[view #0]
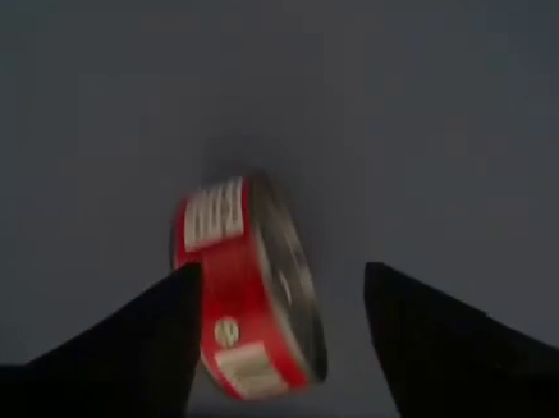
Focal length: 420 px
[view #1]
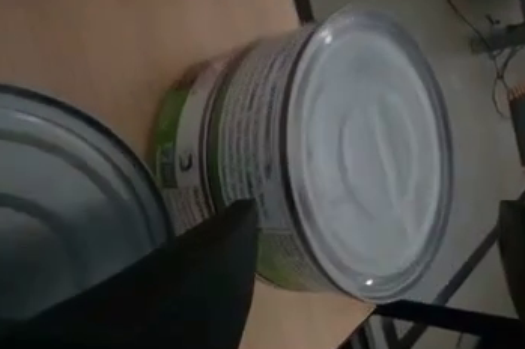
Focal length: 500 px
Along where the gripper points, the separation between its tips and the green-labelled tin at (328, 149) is 16 mm.
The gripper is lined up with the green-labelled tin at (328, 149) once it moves 11 mm to the left and 11 mm up.
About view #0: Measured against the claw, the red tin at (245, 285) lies left.
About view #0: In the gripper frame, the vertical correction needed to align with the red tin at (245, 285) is 10 mm down.
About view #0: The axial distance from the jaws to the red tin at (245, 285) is 12 mm.
